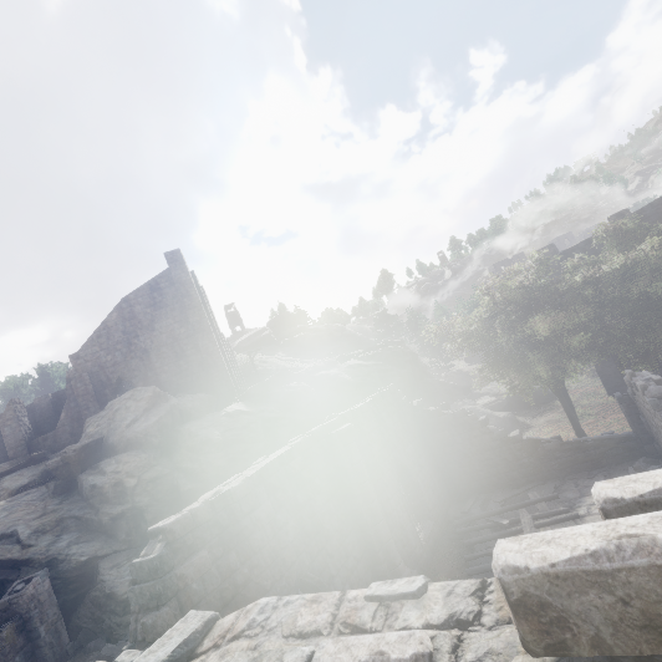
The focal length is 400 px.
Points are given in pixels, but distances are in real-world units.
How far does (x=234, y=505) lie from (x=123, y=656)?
5065 millimetres

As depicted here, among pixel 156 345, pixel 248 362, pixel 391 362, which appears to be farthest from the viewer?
pixel 248 362

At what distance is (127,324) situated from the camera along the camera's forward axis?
97.5ft

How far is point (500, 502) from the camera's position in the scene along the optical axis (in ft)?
59.6

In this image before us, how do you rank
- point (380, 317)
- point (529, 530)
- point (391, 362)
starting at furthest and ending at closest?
point (380, 317) → point (391, 362) → point (529, 530)

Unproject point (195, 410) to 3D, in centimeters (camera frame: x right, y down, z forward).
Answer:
(-844, 500, 2419)

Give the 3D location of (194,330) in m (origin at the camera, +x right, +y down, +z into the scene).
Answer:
(-10.56, 0.07, 30.12)

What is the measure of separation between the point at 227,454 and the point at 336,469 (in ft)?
34.0

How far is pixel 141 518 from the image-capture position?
62.8ft

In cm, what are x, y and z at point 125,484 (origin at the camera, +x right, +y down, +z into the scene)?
(-1032, 774, 1914)

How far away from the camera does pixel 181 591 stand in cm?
707

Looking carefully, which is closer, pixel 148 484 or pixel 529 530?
pixel 529 530

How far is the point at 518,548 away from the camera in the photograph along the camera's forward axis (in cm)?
173

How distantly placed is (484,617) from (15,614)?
19.8 metres

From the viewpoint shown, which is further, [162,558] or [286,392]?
[286,392]

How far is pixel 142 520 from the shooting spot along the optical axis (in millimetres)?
19074

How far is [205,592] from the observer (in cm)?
745

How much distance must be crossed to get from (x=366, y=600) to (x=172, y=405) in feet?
76.2

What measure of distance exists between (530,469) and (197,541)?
17.3m

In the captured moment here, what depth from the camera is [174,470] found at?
20.8 meters

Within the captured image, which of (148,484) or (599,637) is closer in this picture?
(599,637)

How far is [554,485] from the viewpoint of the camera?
18.0 metres

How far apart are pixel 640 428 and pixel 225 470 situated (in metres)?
19.3
